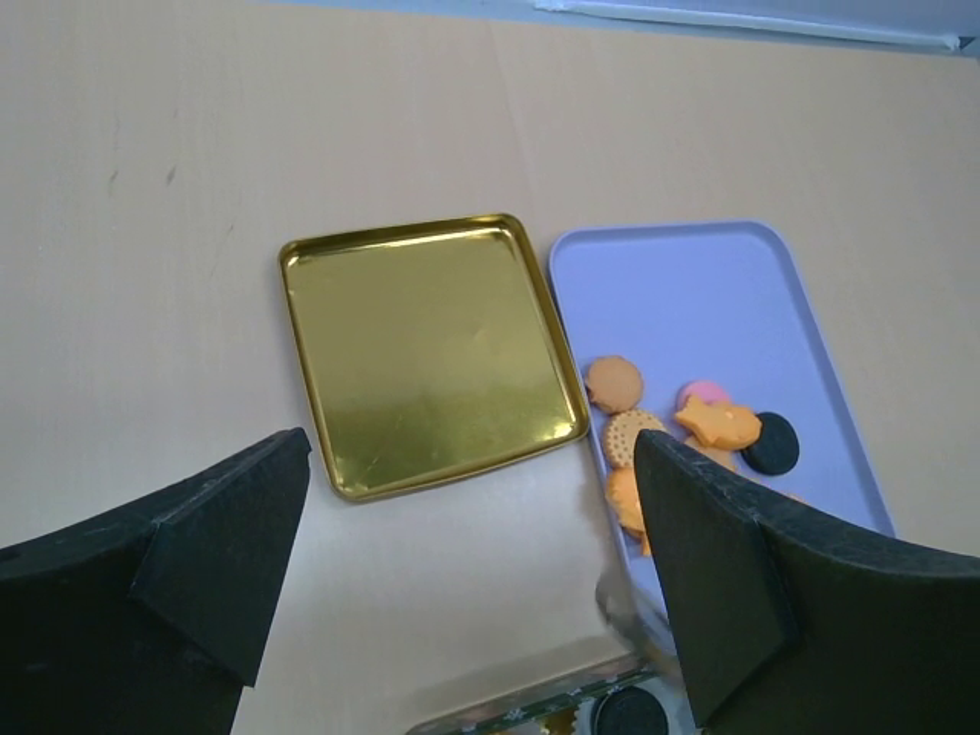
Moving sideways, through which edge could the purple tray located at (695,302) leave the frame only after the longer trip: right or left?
left
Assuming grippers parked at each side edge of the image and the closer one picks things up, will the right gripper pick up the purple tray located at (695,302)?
yes
